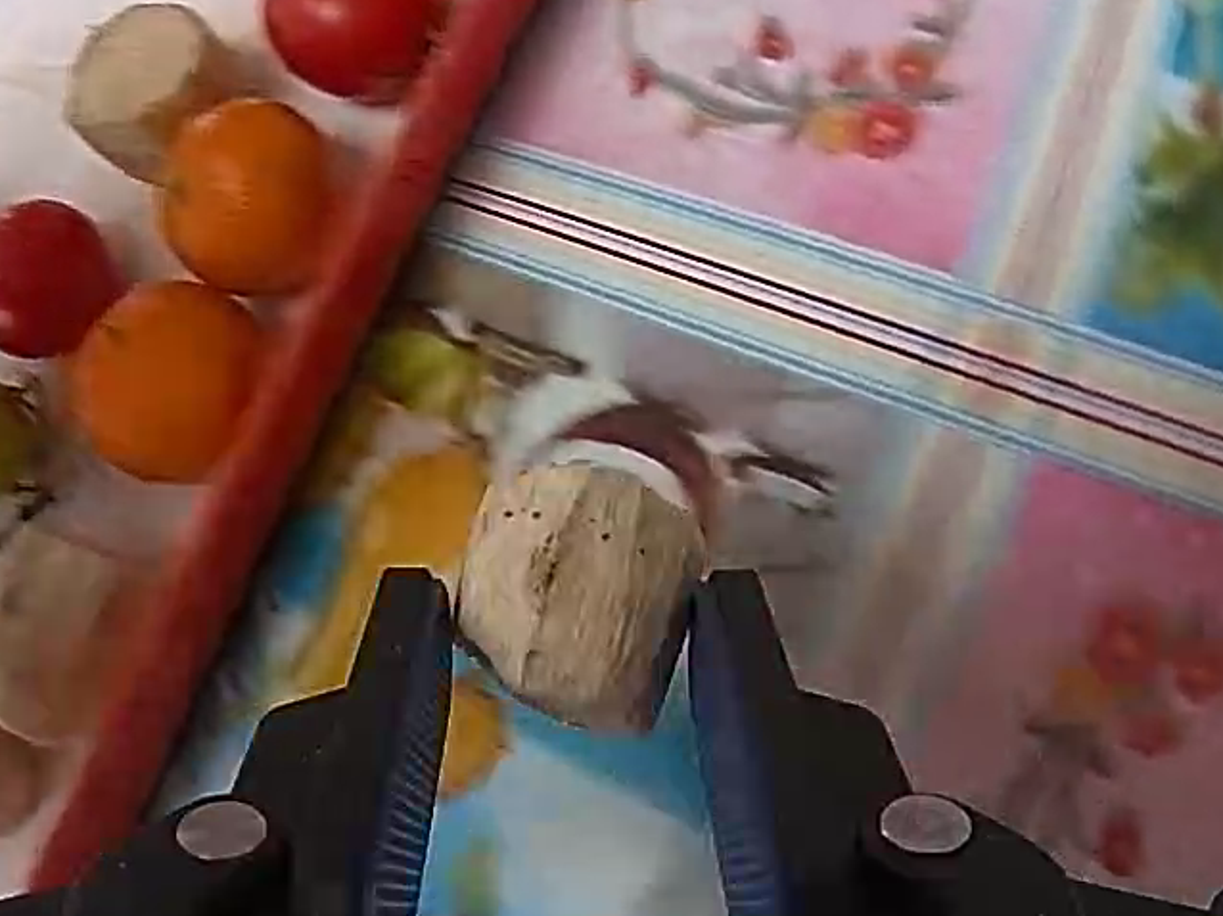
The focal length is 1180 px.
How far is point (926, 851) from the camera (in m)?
0.07
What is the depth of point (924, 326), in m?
0.18
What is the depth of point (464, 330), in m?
0.21
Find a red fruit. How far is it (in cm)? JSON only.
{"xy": [33, 284], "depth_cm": 20.9}
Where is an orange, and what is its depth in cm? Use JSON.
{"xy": [161, 378], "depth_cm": 18.8}
